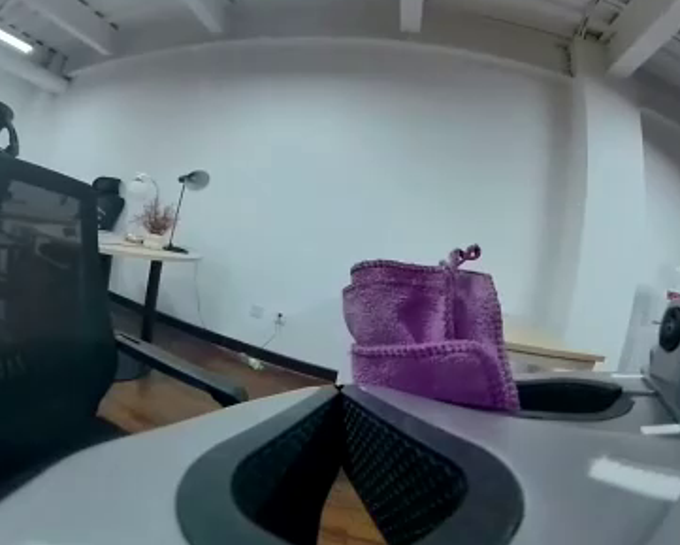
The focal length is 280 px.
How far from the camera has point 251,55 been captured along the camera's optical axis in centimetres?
201.9

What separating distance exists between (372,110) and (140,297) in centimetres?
256.9

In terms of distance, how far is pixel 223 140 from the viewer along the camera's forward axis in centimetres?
210.9

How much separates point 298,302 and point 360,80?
1749mm

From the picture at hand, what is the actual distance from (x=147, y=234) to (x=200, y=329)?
3.671ft

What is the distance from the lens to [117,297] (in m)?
2.339

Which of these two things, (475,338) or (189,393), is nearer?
(475,338)

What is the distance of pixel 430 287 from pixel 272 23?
281.8cm

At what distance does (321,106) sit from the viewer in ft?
6.417

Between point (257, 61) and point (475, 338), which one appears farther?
point (257, 61)

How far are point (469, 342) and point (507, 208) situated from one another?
209.0 centimetres

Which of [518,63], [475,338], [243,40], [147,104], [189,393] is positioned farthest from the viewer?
[147,104]

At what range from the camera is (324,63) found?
6.296 ft

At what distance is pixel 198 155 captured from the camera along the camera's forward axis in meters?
2.153

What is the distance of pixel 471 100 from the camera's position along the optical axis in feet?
5.793

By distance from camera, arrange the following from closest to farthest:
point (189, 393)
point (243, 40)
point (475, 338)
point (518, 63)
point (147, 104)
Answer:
point (475, 338) < point (189, 393) < point (518, 63) < point (243, 40) < point (147, 104)

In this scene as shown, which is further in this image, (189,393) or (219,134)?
(219,134)

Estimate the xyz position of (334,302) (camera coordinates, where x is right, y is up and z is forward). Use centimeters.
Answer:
(-4.0, -21.4, 201.1)

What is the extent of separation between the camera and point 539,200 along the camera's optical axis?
1.756 metres

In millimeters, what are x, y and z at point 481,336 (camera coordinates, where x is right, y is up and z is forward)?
(57, -27, 109)

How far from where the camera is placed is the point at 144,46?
84.03 inches

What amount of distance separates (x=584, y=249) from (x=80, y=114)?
513.8 cm

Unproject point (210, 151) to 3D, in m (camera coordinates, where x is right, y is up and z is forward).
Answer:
(-1.094, 1.006, 2.134)
